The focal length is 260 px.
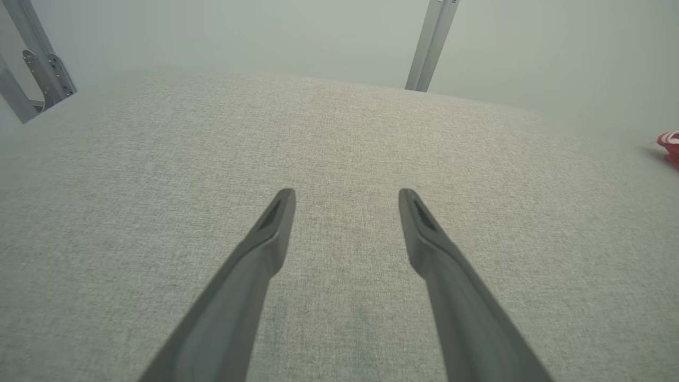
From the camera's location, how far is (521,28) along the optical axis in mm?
588

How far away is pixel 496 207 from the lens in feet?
0.71

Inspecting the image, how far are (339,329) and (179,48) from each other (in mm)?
723

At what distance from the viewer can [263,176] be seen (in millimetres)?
210

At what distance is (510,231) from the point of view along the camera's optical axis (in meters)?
0.20

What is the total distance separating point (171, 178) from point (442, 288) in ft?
0.67

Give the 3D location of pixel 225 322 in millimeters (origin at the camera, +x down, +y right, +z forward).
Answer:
(33, -27, 61)

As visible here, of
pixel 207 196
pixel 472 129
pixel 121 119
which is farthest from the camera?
pixel 472 129

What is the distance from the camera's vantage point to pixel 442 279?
0.243 ft

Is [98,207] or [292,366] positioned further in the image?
[98,207]

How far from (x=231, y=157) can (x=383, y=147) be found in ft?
0.46

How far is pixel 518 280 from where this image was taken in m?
0.17

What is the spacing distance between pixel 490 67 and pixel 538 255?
2.111ft

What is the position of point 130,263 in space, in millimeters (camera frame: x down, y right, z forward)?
(46, -124, 151)

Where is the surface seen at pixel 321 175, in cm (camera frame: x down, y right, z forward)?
(-0.8, -1.4, 21.7)

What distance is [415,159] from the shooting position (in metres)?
0.25

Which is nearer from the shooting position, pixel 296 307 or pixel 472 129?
pixel 296 307

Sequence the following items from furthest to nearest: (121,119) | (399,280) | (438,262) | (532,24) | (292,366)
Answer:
(532,24) > (121,119) > (399,280) > (292,366) > (438,262)

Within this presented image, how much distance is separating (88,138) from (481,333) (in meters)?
0.32

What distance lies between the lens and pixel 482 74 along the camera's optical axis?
67.3 centimetres

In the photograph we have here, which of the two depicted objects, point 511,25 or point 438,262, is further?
point 511,25

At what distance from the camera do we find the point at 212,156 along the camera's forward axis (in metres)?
0.22

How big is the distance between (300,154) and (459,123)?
0.20 meters
